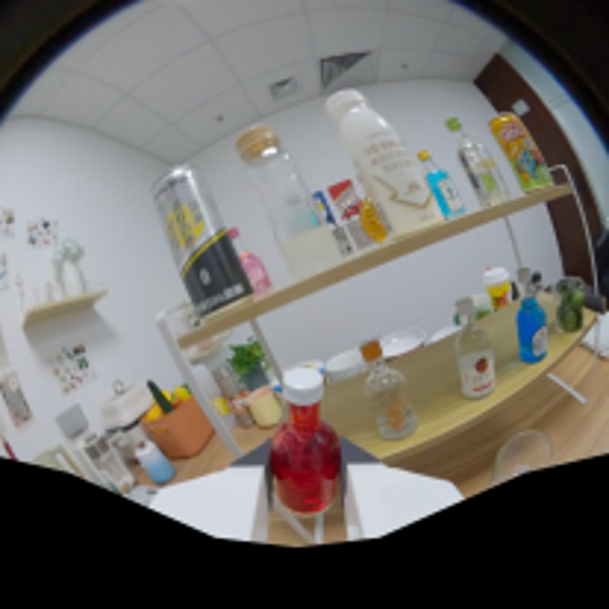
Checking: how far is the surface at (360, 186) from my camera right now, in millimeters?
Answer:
1865 mm
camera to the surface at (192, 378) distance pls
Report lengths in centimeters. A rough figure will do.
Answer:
19 cm
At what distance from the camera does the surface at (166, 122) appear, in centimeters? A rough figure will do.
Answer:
132 cm
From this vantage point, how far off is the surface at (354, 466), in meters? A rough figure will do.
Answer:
0.09 m
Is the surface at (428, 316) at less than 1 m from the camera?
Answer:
nope
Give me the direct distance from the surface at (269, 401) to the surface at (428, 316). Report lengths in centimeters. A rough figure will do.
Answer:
174 cm
